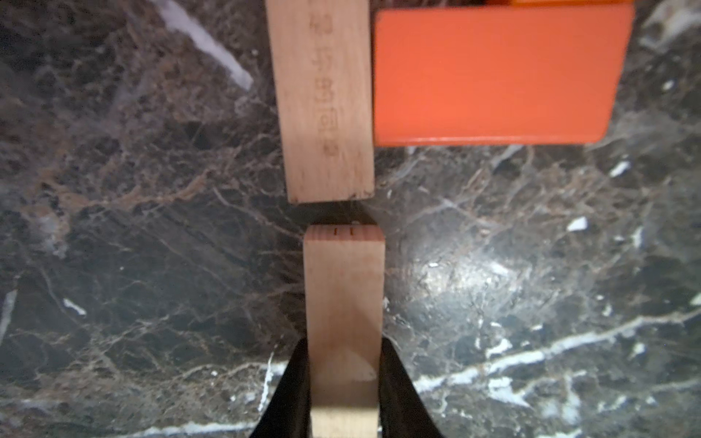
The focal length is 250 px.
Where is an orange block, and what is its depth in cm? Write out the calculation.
Pixel: (500, 75)
Edges: (375, 76), (620, 73)
Apparent size = √((620 − 375)² + (76 − 73)²) = 245 px
Real size ≈ 6.0 cm
Distance = focal length × real size / apparent size = 250 × 6.0 / 245 = 6.1 cm
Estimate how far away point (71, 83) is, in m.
0.077
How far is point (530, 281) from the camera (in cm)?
9.0
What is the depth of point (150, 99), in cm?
7.8
